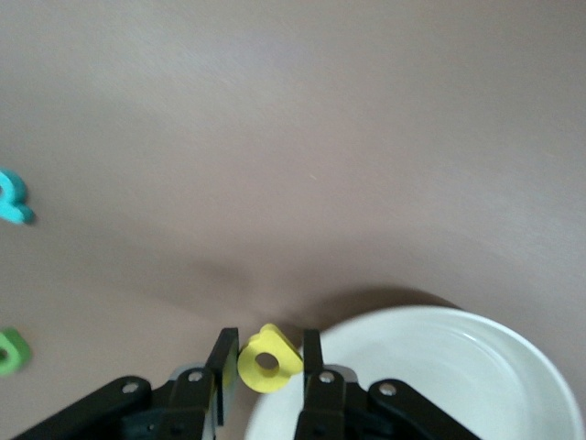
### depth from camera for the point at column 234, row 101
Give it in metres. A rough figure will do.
0.20 metres

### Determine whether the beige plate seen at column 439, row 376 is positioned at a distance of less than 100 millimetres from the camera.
no

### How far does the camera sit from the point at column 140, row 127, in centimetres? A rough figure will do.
20 centimetres

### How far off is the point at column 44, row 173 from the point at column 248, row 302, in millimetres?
141 millimetres

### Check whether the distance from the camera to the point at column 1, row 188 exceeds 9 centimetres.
yes

